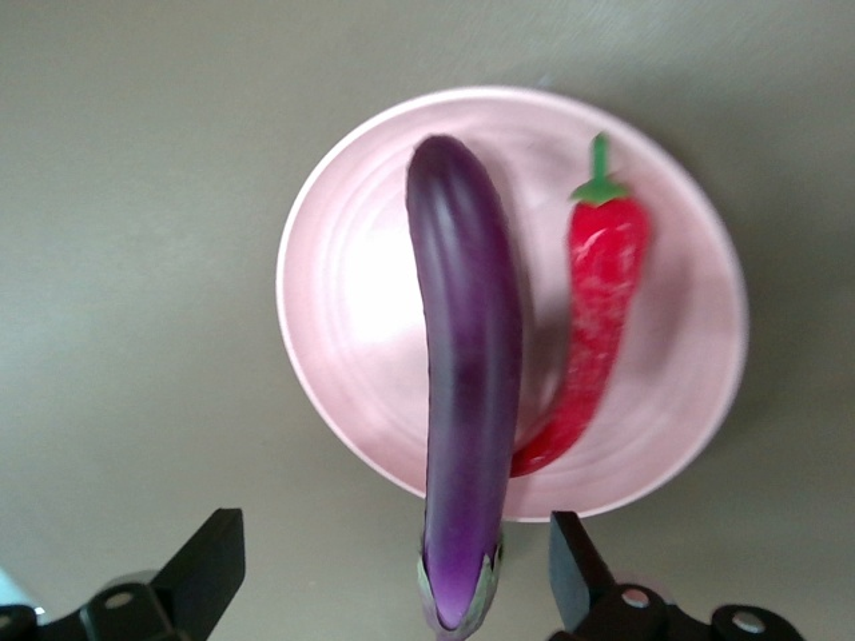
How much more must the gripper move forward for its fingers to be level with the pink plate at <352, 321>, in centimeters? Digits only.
9.6

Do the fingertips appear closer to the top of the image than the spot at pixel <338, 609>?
yes

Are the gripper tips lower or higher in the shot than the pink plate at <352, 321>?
lower

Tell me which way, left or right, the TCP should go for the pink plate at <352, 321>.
left

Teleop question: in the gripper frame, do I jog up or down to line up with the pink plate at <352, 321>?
up

